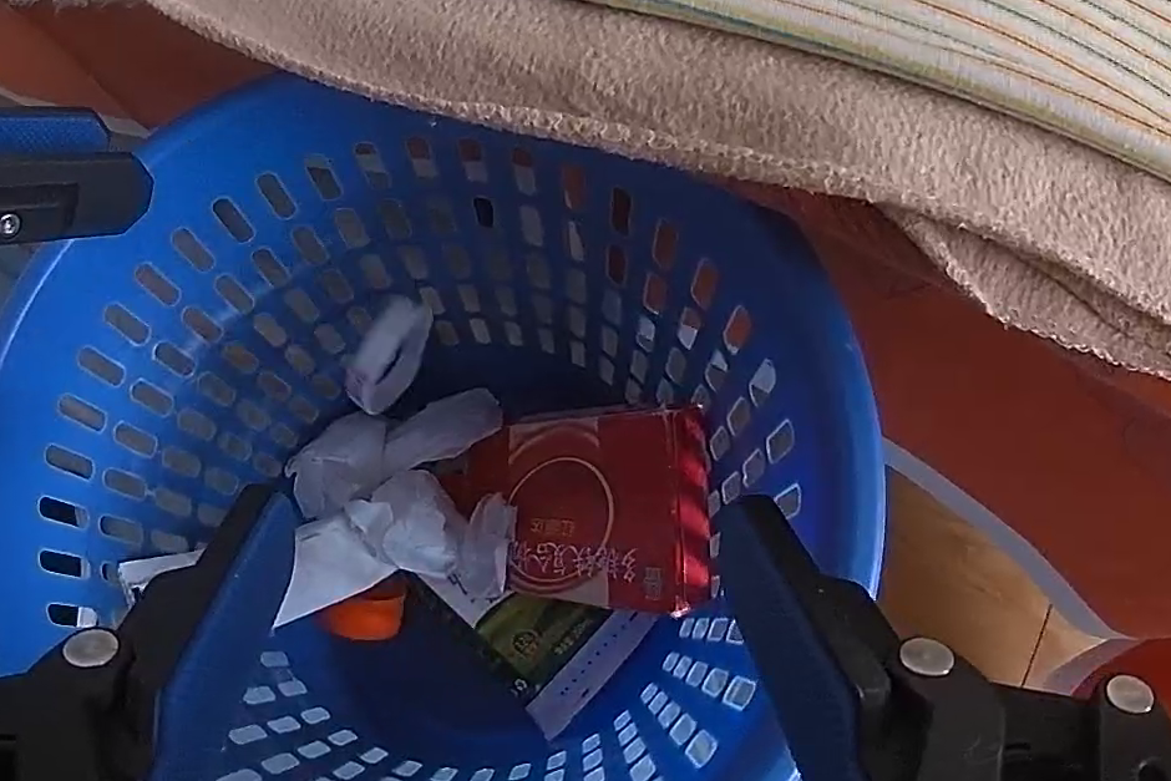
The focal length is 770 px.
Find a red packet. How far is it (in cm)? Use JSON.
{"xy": [604, 500], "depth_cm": 28.9}
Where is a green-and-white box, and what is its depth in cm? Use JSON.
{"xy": [557, 645], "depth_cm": 32.3}
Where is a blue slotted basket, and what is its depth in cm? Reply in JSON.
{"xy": [843, 375], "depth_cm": 16.4}
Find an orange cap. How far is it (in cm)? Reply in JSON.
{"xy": [365, 612], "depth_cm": 33.9}
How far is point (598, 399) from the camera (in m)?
0.378
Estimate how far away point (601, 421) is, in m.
0.295
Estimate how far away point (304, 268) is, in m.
0.297
